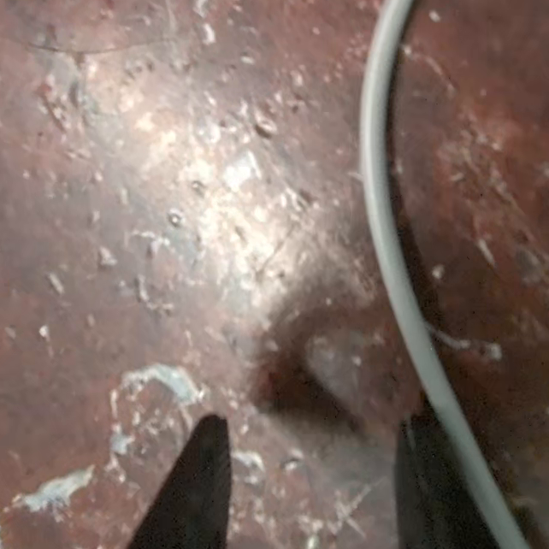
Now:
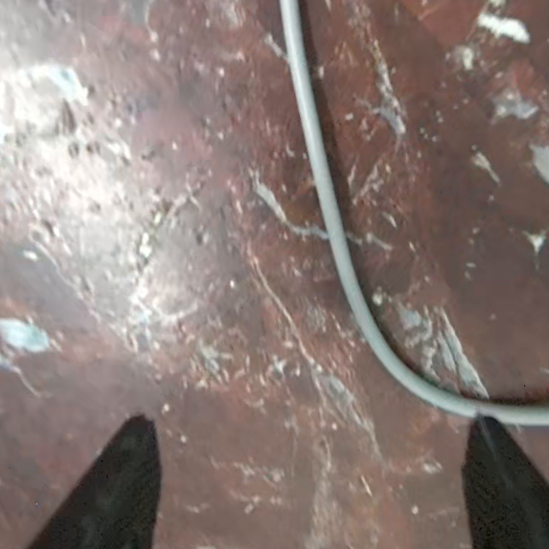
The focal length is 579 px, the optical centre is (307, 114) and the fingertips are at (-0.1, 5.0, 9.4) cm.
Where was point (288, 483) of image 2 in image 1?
out of view
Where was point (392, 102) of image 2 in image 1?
out of view
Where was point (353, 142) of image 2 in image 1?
out of view
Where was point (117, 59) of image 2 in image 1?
[230, 354]
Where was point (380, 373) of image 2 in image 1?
out of view
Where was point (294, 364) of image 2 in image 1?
out of view
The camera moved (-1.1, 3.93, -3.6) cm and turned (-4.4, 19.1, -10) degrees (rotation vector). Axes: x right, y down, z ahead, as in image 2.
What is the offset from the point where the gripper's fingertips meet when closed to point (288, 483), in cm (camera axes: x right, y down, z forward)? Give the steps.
Same point in image 1: out of view, so can't triangulate
Depth by eye: about 15.9 cm
Right of the camera: about -0.5 cm
Down from the camera: about 9.5 cm
From the fingertips = (right, down, depth) - fingertips = (-0.5, 9.5, 15.9) - (-0.1, 5.0, 9.4) = (-0.4, 4.5, 6.5) cm
Would closing now pinch that exact spot? no
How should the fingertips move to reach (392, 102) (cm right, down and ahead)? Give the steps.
Same point in image 1: out of view, so can't triangulate
Depth by eye: about 13.7 cm
Right of the camera = (x - centre x) * depth / focal length = (392 - 307) * 13.7 / 579 = 2.0 cm
Down from the camera = (y - centre y) * depth / focal length = (102 - 114) * 13.7 / 579 = -0.3 cm
From the fingertips = (right, down, depth) - fingertips = (2.0, -0.3, 13.7) - (-0.1, 5.0, 9.4) = (2.1, -5.3, 4.3) cm
Would closing now pinch that exact spot? no
